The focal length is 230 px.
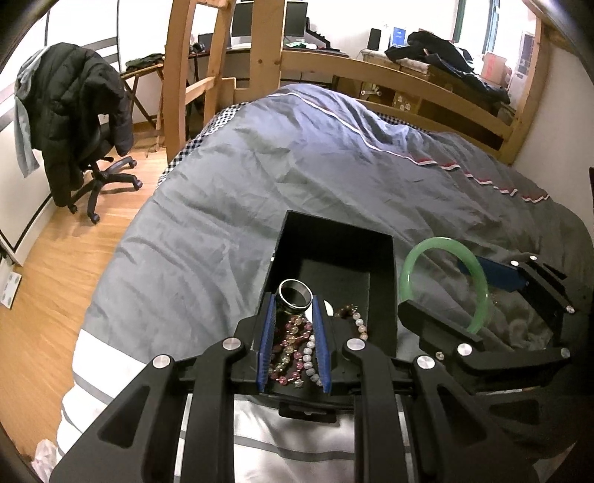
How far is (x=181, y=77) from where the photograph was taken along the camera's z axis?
335 millimetres

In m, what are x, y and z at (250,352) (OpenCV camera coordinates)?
(-0.016, 0.039, 0.077)

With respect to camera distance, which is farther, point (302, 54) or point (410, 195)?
point (302, 54)

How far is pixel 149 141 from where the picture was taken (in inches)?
60.66

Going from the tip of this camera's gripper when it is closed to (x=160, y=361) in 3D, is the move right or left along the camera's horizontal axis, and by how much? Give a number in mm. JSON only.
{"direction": "left", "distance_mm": 48}

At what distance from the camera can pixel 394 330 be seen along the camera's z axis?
0.174m

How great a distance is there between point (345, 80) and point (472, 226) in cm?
153.1

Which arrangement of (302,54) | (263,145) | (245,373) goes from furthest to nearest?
(302,54) > (263,145) > (245,373)

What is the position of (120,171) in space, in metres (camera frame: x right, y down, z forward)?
(-1.261, -0.545, 1.228)

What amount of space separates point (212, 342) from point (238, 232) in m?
0.130

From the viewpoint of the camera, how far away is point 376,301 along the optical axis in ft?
0.762

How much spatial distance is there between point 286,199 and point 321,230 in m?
0.081

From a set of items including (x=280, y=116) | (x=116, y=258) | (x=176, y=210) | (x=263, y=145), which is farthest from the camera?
(x=280, y=116)

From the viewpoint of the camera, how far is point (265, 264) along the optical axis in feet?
0.846

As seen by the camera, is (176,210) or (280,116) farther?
(280,116)

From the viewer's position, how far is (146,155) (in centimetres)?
139.9

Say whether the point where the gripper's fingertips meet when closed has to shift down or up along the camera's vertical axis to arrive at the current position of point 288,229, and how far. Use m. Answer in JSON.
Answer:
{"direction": "up", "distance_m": 0.054}

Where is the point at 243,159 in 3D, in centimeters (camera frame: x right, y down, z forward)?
(-7.2, -12.2, 29.6)

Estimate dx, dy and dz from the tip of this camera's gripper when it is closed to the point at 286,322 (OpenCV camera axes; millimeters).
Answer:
(-9, 41, 94)

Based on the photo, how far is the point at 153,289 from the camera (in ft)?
0.598

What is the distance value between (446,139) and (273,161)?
0.547m

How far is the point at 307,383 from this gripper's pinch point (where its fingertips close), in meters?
0.116

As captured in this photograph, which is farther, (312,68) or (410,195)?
(312,68)

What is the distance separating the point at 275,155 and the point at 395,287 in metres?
0.233

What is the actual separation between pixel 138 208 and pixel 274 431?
4.241 feet

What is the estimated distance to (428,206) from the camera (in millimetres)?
341

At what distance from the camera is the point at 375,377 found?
61 mm
